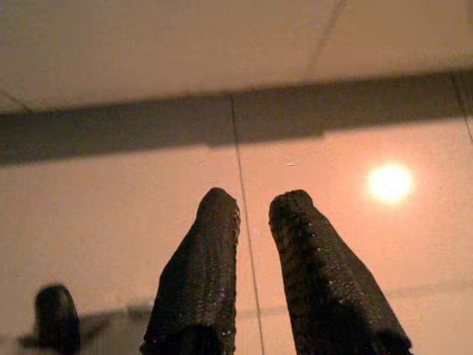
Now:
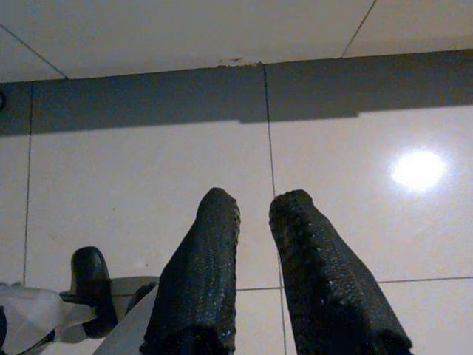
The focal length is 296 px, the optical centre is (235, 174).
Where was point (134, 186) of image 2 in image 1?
[103, 217]
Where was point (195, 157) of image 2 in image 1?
[165, 184]
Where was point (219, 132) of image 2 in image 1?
[188, 157]
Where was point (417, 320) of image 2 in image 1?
hidden
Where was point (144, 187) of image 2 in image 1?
[113, 217]
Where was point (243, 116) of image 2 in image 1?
[212, 139]
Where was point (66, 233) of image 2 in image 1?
[29, 271]
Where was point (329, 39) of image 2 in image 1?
[289, 67]
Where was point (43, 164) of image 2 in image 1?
[2, 199]
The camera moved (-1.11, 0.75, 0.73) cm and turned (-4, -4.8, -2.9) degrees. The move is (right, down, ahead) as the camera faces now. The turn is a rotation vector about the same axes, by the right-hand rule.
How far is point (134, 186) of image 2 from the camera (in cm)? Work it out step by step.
Match in image 1: (103, 217)
Lens distortion: small
Without the rotation = (103, 217) rotated by (4, 4.8, 2.9) degrees = (131, 189)
Shift in x = 131 - 134 = -3 px, too small to triangulate
Estimated depth ≈ 67.3 cm
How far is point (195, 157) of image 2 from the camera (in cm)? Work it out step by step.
Match in image 1: (165, 184)
Lens distortion: small
Without the rotation = (165, 184) rotated by (4, 4.8, 2.9) degrees = (191, 160)
Shift in x = 191 - 195 = -4 px, too small to triangulate
Estimated depth ≈ 67.9 cm
